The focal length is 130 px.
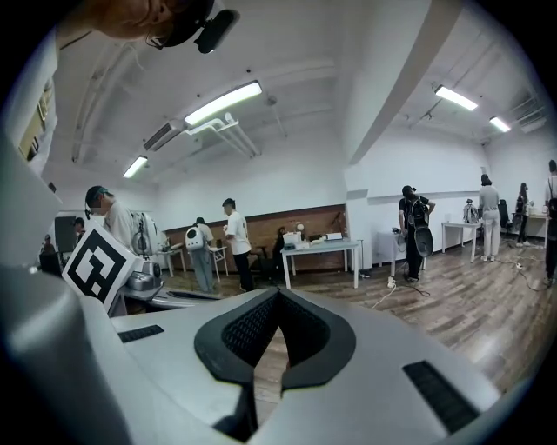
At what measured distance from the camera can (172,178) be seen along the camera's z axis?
316.7 centimetres

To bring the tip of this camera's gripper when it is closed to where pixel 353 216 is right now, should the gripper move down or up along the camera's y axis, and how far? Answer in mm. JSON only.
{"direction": "up", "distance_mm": 191}

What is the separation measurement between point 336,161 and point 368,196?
37.39 inches

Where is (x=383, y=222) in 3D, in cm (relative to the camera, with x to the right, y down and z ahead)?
(215.1, -4.1, 230.2)

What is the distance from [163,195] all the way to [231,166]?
2.647 m

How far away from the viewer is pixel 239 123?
6.629 feet

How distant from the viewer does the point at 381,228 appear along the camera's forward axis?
7.601ft

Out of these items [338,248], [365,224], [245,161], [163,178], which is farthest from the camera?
[163,178]

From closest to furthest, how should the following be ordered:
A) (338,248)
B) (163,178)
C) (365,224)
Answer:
(338,248)
(365,224)
(163,178)

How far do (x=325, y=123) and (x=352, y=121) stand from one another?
1005 mm

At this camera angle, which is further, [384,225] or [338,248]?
[384,225]

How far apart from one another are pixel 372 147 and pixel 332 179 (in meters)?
1.161

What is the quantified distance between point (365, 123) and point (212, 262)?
12.550 ft

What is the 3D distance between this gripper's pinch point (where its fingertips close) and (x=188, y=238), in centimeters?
245.9

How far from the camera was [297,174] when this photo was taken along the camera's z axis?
2.511 meters

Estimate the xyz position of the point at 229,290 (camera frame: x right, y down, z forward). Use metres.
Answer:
(-0.967, 1.291, 2.285)

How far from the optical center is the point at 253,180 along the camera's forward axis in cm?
269.2

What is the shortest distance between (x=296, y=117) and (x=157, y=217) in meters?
4.939

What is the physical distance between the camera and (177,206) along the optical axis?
3.179 m

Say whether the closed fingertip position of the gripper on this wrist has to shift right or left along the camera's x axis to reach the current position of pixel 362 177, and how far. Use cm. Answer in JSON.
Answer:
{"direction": "right", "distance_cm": 150.3}

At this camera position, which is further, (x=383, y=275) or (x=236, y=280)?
(x=236, y=280)

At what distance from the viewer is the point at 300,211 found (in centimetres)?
266.2

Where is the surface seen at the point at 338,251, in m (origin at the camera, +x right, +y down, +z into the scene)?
(1.240, 0.585, 2.607)

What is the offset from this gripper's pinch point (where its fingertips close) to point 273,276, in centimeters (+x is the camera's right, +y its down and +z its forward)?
(-11.9, 110.9, 265.3)

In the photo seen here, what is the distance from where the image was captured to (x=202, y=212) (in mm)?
3015

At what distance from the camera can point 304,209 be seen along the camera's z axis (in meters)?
2.646

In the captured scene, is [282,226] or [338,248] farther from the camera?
[282,226]
